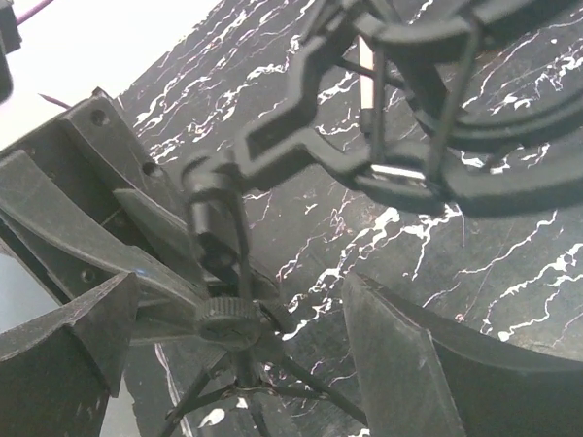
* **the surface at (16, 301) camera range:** 61.1 cm
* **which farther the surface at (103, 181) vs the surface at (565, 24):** the surface at (565, 24)
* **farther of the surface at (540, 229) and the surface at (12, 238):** the surface at (540, 229)
